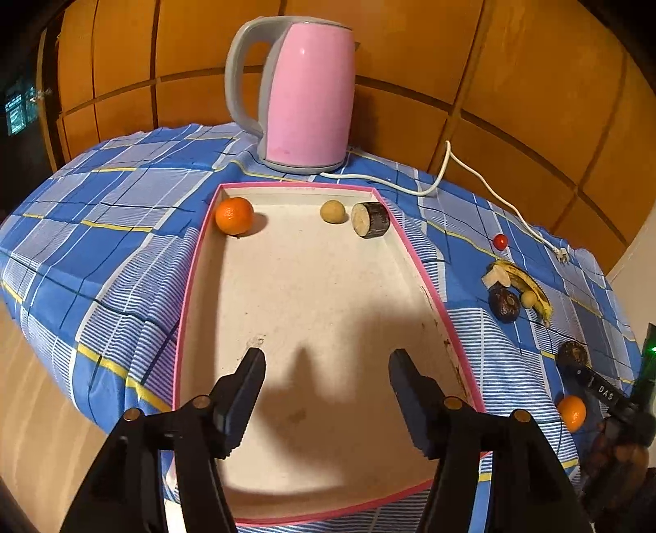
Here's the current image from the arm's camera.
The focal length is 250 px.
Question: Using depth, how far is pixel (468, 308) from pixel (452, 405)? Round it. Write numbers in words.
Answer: Six inches.

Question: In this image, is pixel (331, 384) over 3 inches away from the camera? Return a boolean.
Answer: True

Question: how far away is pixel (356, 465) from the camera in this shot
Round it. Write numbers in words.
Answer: Five inches.

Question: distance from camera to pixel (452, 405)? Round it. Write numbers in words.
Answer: Three inches.

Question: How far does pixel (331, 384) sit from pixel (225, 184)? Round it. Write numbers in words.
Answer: Nine inches.

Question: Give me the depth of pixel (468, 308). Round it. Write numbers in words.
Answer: Eight inches.

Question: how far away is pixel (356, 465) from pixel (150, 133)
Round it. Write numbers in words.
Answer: Thirty-one inches.

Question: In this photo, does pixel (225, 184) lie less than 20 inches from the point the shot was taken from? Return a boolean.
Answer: True

